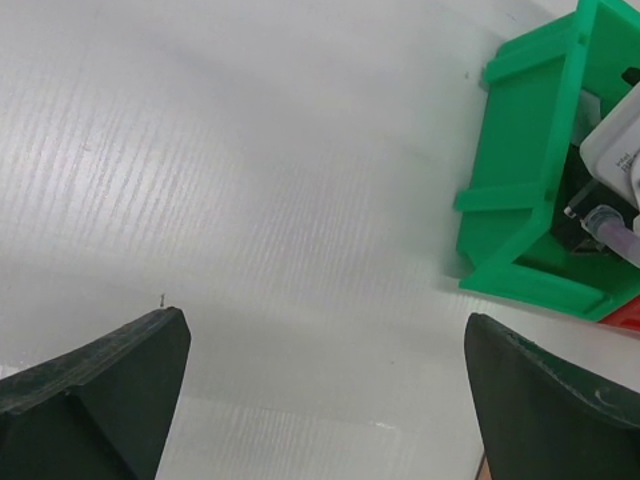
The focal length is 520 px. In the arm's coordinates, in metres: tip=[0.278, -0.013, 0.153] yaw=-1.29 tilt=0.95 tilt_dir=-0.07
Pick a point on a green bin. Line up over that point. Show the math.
Green bin: pixel (538, 76)
Going straight down, the gripper lands at: (213, 283)
Offset right in the image ≈ 0.183 m
Offset up in the image ≈ 0.124 m
Image right, in the arm's axes = (cos(yaw), sin(yaw)) = (cos(-1.29), sin(-1.29)) = (0.277, -0.961)
Image up, in the arm's axes = (-sin(yaw), cos(yaw)) = (0.961, 0.277)
Move = offset right × image right + offset up × image up = 0.183 × (0.277, -0.961) + 0.124 × (0.961, 0.277) = (0.170, -0.142) m
New position = tip + move = (0.278, -0.013) + (0.170, -0.142) = (0.448, -0.155) m
Distance to move = √(0.170² + (-0.142)²) = 0.222 m
Lined up to begin with (within 0.02 m)? 0.222 ≥ 0.02, so no
